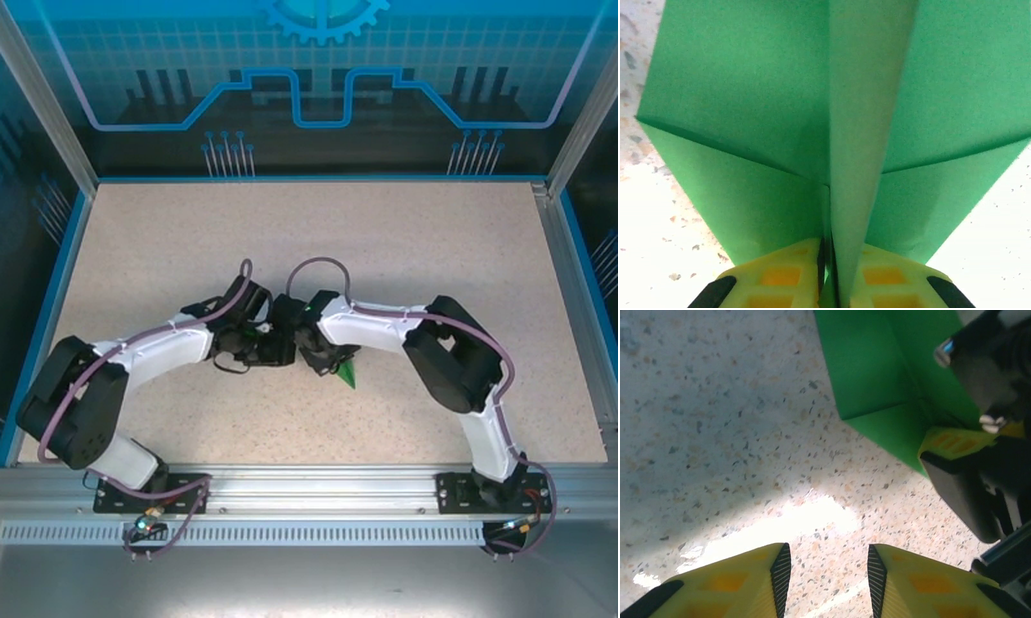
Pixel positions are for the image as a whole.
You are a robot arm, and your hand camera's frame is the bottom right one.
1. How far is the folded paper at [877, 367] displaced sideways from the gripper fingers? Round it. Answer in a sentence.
The left/right gap between the gripper fingers and the folded paper at [877, 367] measures 1 in right.
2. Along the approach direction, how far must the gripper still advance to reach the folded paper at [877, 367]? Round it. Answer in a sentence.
In the pointing direction, the distance still to close between the jaws and the folded paper at [877, 367] is 3 in.
